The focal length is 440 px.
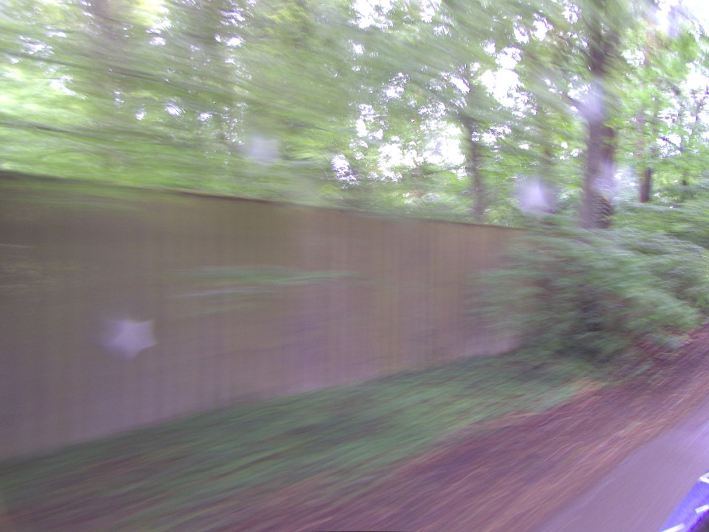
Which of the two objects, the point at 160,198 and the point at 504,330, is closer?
the point at 160,198

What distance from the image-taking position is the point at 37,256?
3211 millimetres

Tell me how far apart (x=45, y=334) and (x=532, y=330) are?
689cm

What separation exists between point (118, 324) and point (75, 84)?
2.19 meters

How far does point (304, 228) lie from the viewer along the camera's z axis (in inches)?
182

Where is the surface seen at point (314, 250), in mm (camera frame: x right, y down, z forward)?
(-426, -156, 4707)

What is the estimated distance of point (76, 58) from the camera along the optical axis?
167 cm

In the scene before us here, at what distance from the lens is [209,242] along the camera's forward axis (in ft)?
13.3

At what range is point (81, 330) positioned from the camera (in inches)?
134

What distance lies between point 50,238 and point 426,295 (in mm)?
4140

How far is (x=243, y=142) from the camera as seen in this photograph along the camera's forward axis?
2.88 m

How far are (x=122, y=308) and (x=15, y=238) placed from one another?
2.82 feet

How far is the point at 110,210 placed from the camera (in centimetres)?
338

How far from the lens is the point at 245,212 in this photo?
4.24 metres

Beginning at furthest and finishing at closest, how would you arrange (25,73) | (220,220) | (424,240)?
1. (424,240)
2. (220,220)
3. (25,73)

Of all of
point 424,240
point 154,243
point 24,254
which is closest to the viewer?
point 24,254

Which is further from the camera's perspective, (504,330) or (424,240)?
(504,330)

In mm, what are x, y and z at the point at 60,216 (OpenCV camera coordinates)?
(-2164, -350, 3272)

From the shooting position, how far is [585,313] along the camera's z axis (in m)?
7.32

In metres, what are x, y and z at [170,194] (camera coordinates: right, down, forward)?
(-1.56, -0.58, 3.76)

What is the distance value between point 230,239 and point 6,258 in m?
1.65

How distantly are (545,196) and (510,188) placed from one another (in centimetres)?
274

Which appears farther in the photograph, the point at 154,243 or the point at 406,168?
the point at 406,168
